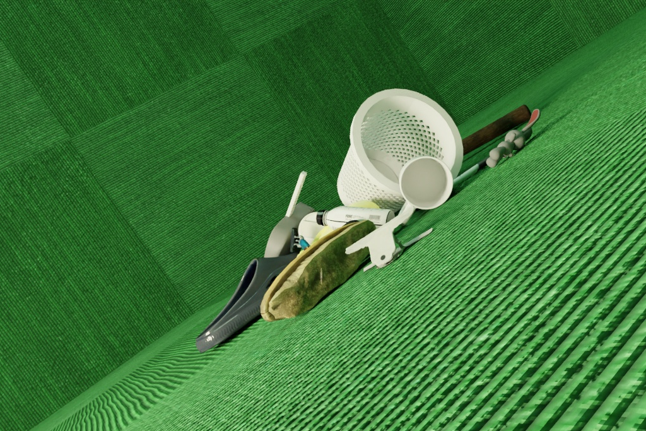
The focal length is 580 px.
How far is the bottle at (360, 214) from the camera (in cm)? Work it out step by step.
Opposite edges: (316, 219), (394, 213)
Real span ≈ 11.5 cm
Span in the image = √((394 - 316)² + (219 - 213)²) = 78 px
Distance from the camera = focal length · real span / span in the image = 580 · 11.5 / 78 = 85.5 cm
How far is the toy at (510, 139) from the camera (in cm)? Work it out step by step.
Opposite edges: (485, 161), (539, 115)
Real span ≈ 10.1 cm
Span in the image = √((539 - 485)² + (161 - 115)²) = 71 px
Distance from the camera = focal length · real span / span in the image = 580 · 10.1 / 71 = 82.5 cm
